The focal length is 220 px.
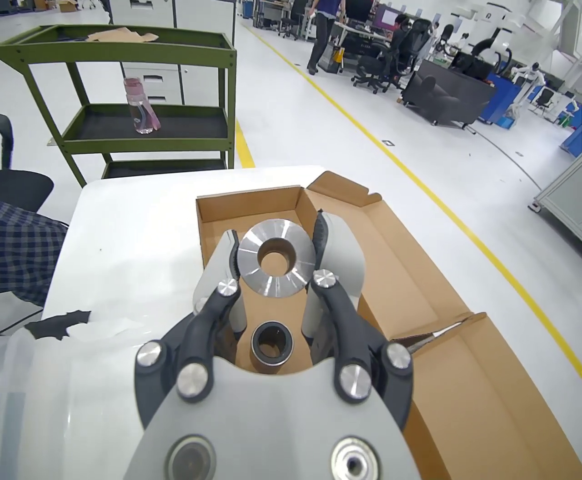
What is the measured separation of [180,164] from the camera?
3.965ft

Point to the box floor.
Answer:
(297, 330)

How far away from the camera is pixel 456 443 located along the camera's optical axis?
217 millimetres

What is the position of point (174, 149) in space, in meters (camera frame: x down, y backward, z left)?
(-0.330, -0.874, 0.452)

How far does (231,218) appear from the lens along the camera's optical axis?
451mm

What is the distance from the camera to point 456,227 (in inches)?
56.62

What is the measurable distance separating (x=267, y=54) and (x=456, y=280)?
13.902 feet

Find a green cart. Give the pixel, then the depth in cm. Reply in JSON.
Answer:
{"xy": [148, 146], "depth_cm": 83.7}

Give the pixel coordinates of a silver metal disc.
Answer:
(277,259)

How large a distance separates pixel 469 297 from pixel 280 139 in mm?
1689

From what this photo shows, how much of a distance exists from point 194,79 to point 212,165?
30.95 inches

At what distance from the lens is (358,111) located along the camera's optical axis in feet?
8.204

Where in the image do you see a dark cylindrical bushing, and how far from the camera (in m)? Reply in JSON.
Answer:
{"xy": [271, 344], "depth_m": 0.300}

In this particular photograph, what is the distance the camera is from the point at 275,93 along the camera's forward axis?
2.452 m

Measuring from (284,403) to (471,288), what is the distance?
5.009 feet

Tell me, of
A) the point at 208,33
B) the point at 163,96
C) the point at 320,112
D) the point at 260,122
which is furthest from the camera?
the point at 320,112

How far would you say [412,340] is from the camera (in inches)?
10.44

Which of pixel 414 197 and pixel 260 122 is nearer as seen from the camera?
pixel 414 197

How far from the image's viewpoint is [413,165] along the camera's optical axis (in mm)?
1880

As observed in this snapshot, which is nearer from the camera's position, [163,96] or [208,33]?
[208,33]

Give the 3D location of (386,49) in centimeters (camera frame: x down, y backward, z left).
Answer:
(-260.7, -294.9, -146.6)
